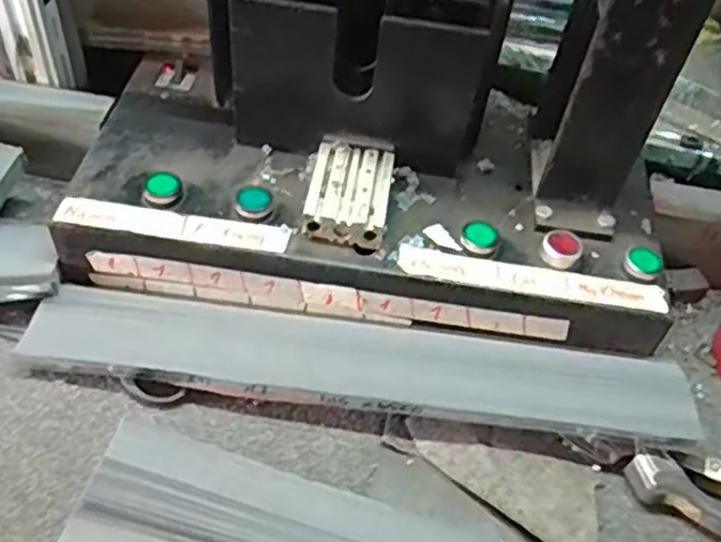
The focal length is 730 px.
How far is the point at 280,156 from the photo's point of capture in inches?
22.93

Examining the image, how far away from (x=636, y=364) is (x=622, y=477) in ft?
0.265

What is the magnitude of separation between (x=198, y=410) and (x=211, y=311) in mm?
78

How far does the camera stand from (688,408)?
50.4 cm

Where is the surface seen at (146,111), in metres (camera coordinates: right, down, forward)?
(-0.180, -0.134, 0.609)

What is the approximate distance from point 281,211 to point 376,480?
8.16 inches

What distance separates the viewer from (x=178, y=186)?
544 millimetres

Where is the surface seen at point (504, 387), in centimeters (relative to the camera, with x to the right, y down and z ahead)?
(10.2, 8.3, 51.8)

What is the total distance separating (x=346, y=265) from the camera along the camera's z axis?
0.519 m

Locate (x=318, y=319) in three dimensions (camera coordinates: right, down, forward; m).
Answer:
(-0.032, 0.037, 0.556)

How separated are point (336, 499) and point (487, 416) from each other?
4.72 inches

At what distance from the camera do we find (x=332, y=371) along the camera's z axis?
1.721 feet

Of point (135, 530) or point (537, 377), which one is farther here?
point (537, 377)

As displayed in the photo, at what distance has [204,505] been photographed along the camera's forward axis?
1.520 ft

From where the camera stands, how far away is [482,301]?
0.524 metres

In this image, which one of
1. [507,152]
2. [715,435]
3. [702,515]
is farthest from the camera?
[507,152]

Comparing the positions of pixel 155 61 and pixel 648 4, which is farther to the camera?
pixel 155 61

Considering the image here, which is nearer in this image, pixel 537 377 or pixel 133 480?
pixel 133 480

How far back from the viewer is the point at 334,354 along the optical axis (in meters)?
0.534

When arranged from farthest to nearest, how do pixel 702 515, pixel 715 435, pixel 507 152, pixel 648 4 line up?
1. pixel 507 152
2. pixel 715 435
3. pixel 702 515
4. pixel 648 4

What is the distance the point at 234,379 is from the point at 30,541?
0.161 meters

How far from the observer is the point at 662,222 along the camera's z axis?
591 millimetres

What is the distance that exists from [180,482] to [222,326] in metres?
0.123
